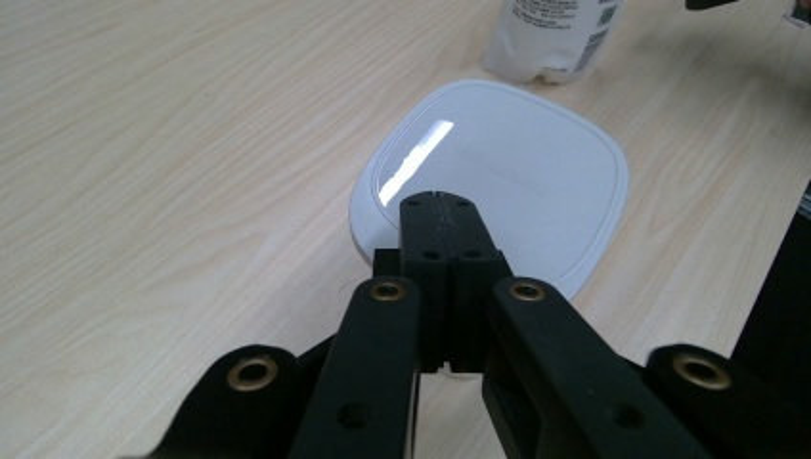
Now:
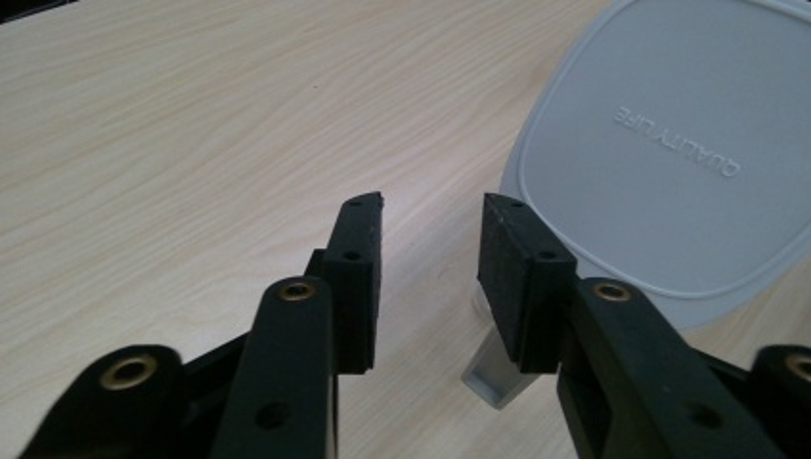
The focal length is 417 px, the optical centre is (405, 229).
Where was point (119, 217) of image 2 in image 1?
out of view
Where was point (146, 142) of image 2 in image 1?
[13, 176]
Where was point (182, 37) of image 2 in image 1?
[53, 50]
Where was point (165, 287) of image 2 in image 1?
[40, 340]
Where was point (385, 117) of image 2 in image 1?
[282, 122]
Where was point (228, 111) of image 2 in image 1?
[109, 132]
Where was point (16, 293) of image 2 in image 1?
out of view
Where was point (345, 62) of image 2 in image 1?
[238, 64]
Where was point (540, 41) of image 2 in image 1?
[446, 22]
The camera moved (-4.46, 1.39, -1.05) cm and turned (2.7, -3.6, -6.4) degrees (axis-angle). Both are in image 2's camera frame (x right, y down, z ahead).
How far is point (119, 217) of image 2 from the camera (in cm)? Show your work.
Match in image 1: out of view, so can't triangulate
Depth ≈ 25.3 cm
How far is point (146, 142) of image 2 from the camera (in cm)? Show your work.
Match in image 1: (13, 176)
Lens distortion: small
Without the rotation = (13, 176) rotated by (-2.7, 3.6, 6.4) degrees = (69, 159)
Disparity in x = 69 - 146 = -77 px
Pixels from centre = 69 - 405 = -336 px
Depth = (focal length × move right - pixels from centre × move ahead) / disparity = (417 × (-4.46) - (-336) × (-1.05)) / (-77) = (-1859.82 - 352.8) / (-77) = -2212.62 / (-77) = 28.7 cm
